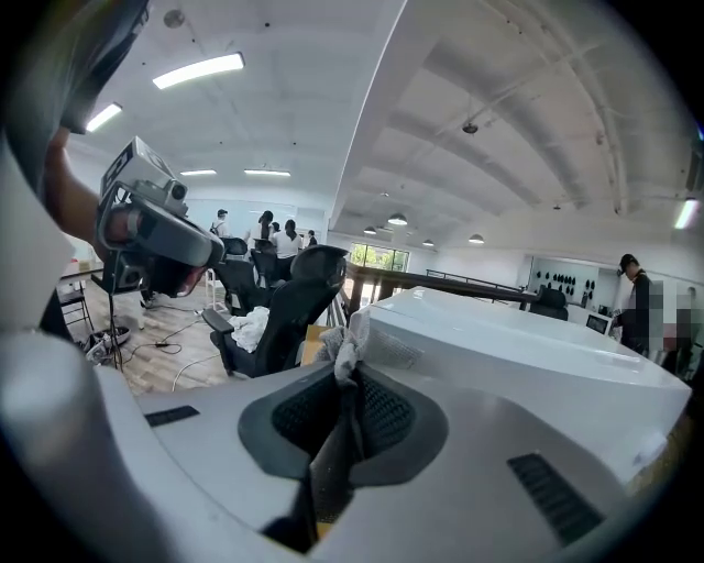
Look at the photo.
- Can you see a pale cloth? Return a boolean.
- True
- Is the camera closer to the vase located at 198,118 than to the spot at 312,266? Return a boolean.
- I can't find the vase in this picture.
